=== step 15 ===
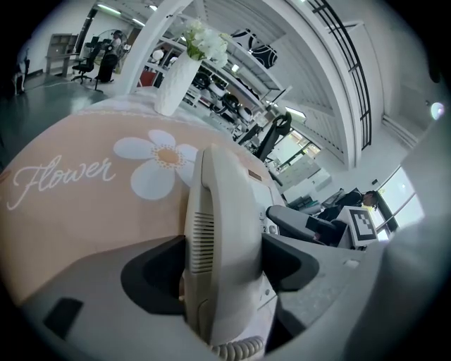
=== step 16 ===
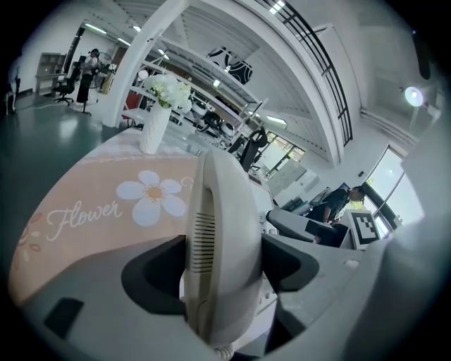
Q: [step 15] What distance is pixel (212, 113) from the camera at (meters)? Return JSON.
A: {"value_m": 2.01}
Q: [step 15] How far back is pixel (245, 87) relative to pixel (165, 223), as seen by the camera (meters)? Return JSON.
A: {"value_m": 1.13}
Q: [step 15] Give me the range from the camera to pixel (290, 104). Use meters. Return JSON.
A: {"value_m": 2.99}
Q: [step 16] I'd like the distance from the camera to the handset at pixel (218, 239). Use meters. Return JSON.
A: {"value_m": 0.07}
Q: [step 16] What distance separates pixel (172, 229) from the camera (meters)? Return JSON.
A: {"value_m": 0.21}
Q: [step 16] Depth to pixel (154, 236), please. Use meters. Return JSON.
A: {"value_m": 0.18}
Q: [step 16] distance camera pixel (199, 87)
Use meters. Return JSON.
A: {"value_m": 1.19}
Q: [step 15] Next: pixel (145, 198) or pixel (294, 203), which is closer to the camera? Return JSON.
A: {"value": "pixel (145, 198)"}
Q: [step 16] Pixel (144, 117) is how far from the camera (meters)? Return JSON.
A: {"value_m": 1.39}
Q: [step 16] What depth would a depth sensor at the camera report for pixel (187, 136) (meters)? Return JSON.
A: {"value_m": 1.88}
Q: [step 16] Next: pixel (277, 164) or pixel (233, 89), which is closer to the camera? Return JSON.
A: {"value": "pixel (233, 89)"}
